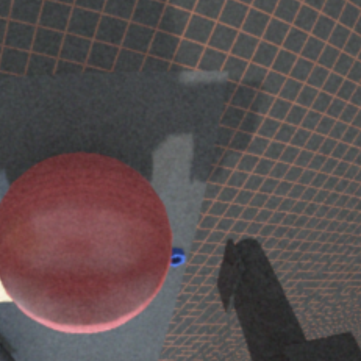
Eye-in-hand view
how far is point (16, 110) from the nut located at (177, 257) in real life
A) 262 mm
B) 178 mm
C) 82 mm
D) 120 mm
D
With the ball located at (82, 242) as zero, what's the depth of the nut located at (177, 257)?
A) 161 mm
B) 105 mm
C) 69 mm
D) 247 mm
B
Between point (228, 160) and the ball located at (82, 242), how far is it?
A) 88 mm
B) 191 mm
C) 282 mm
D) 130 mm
A
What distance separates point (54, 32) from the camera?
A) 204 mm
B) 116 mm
B
